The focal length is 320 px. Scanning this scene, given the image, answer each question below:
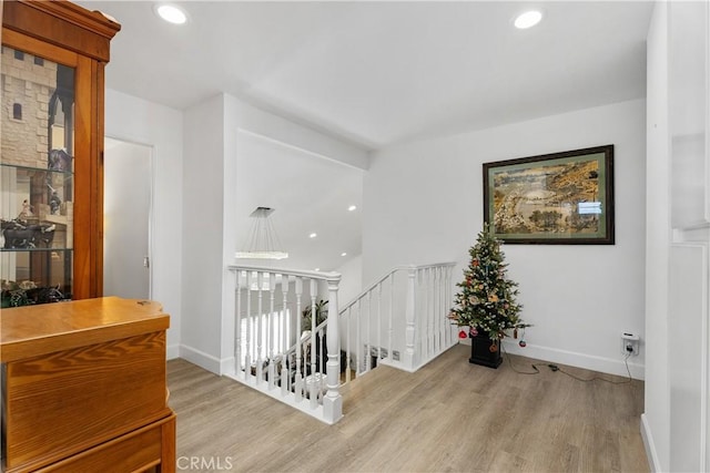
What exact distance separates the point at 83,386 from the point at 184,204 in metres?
2.77

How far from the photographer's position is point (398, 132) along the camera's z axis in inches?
149

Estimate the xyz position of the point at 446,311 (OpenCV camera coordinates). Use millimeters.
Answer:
(1028, 847, 3645)

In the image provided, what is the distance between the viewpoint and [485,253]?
10.1 feet

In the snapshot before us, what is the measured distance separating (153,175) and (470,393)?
331 centimetres

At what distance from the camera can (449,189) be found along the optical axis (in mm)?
3854

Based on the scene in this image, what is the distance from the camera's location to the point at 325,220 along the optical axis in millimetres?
6512

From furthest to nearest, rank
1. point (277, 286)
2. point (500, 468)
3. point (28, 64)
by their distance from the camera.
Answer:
point (277, 286) > point (500, 468) > point (28, 64)

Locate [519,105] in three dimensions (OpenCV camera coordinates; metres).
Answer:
(1.52, -1.21, 3.00)

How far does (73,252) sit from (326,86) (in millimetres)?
2129

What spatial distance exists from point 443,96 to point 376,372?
2485 millimetres

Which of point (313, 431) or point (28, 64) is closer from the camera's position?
point (28, 64)

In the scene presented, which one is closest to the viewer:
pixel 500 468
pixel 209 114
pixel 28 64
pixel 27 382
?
pixel 27 382

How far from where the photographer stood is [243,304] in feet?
16.9

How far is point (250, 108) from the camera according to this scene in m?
2.99

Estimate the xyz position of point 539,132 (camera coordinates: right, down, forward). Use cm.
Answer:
(188, -106, 330)

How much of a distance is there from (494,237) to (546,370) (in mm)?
1282

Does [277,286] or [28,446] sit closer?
[28,446]

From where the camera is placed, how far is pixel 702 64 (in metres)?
0.44

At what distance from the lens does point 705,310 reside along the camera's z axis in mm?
447

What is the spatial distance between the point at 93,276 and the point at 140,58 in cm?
185

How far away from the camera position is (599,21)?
187 cm

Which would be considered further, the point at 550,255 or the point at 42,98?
the point at 550,255
